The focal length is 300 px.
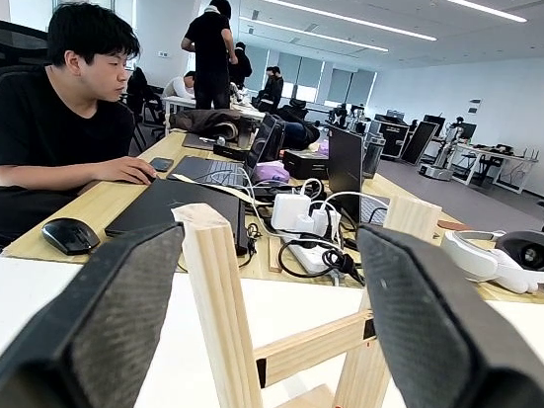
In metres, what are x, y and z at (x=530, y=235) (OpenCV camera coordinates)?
(0.632, 0.078, 0.731)

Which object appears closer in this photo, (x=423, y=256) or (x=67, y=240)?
(x=423, y=256)

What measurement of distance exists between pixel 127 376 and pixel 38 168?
3.059 ft

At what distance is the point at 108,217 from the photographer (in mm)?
623

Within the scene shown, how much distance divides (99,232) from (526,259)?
3.196ft

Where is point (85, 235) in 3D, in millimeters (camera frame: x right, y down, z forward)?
(-311, 53, 497)

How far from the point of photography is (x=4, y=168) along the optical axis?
771mm

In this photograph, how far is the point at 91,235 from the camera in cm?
50.4

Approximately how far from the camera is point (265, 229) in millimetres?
700

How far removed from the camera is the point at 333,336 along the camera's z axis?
7.18 inches

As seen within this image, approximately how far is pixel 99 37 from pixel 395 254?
3.388 feet

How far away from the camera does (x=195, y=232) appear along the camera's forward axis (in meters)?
0.11

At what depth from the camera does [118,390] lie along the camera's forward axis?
6.1cm

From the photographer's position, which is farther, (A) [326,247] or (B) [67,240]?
(A) [326,247]

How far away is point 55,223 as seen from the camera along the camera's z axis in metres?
0.50

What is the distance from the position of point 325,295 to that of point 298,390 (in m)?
0.19

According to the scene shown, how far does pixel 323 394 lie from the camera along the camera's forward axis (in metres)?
0.24

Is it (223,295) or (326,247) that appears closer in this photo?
(223,295)

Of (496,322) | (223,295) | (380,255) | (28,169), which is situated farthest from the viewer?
(28,169)

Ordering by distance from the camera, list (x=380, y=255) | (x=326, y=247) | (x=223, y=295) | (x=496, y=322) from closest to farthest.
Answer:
(x=496, y=322), (x=380, y=255), (x=223, y=295), (x=326, y=247)

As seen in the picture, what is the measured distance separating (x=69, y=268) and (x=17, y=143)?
593 millimetres

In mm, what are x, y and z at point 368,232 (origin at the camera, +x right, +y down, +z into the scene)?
(29, 9, 90)

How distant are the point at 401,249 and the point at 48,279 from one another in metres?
0.48
